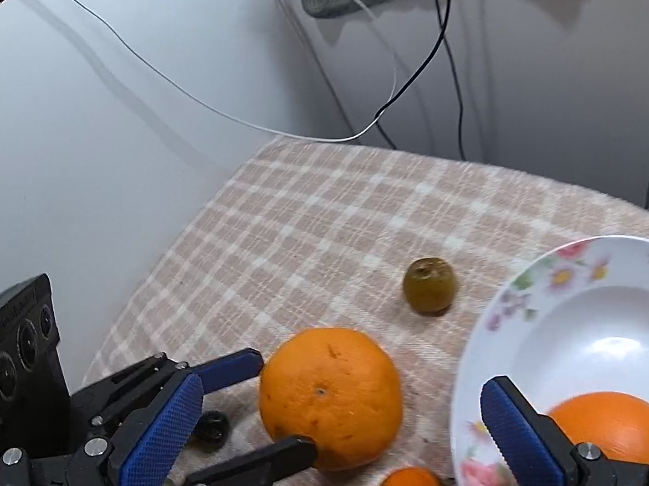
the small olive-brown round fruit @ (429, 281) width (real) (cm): 3.2
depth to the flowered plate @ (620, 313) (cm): 13.8
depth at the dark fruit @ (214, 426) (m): 0.200
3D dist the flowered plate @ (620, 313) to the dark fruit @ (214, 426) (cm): 25.6
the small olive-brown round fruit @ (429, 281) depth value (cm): 18.7
